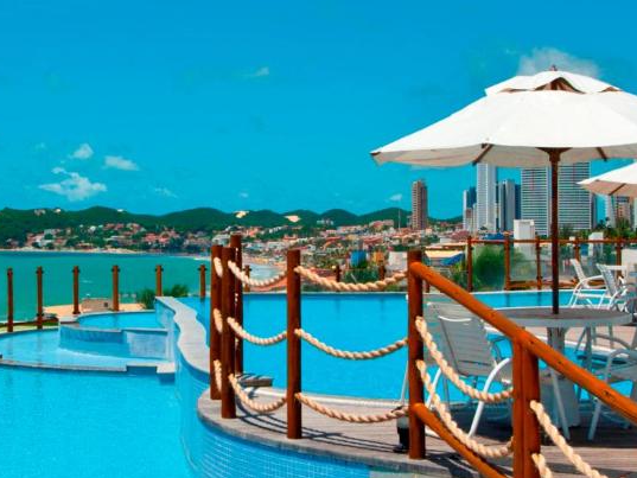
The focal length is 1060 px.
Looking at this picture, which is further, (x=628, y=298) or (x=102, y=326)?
(x=102, y=326)

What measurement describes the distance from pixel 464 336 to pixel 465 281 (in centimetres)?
1398

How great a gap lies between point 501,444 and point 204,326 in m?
7.96

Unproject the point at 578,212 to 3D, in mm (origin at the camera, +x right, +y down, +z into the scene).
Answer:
(17821, -1798, 73330)

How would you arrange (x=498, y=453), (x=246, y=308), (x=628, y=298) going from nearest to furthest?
1. (x=498, y=453)
2. (x=628, y=298)
3. (x=246, y=308)

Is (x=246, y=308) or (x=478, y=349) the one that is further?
(x=246, y=308)

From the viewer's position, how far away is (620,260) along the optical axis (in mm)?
19681

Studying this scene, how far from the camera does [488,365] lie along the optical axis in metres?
5.84

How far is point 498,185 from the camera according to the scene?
62.5 metres

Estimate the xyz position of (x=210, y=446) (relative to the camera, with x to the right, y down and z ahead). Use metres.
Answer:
(-0.66, 1.28, 6.53)

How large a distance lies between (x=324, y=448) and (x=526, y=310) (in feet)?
7.18

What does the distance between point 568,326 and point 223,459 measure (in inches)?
84.7

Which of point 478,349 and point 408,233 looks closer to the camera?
point 478,349

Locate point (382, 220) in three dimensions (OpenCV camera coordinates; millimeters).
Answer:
(4589, -1365, 76276)

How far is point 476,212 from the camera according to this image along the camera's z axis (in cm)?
6999

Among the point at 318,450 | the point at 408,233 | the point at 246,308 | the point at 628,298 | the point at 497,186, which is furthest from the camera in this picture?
the point at 497,186

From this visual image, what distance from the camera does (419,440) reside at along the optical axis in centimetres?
534

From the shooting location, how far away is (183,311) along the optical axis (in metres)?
15.3

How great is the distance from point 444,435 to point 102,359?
37.6ft

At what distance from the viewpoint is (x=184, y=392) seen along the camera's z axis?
9.76 metres

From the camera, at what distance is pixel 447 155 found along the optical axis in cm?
719

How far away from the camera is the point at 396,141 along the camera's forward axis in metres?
6.59

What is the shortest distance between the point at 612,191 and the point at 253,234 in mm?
65142
